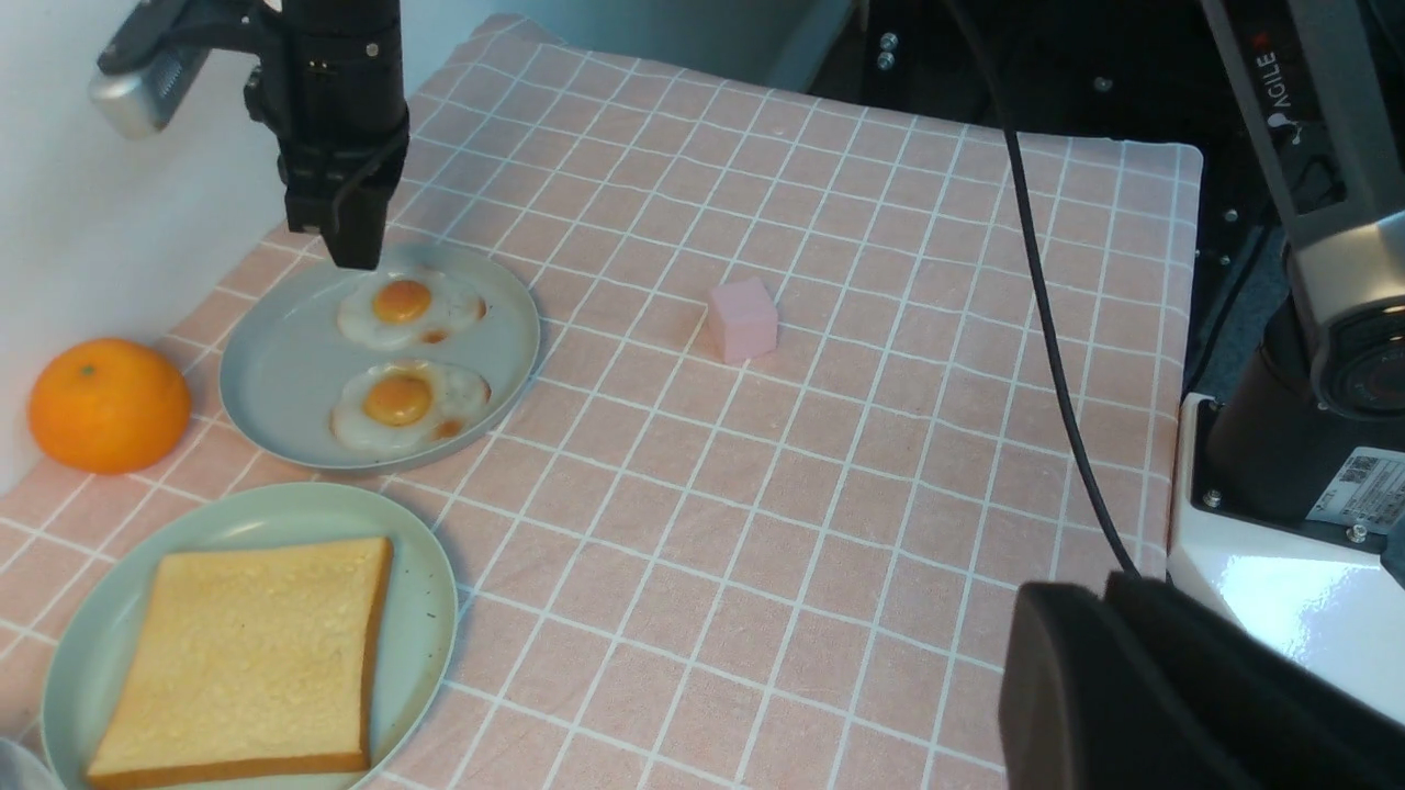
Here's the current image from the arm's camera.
- If the robot pushed the egg at pixel (412, 402) sideways toward the pink cube at pixel (743, 319), would it push to the left or right, as seen by the camera?
- Right
- With the camera turned upside down around its lens axis, which side of the egg at pixel (412, 402) would the pink cube at pixel (743, 319) be on, left or right?
- Left
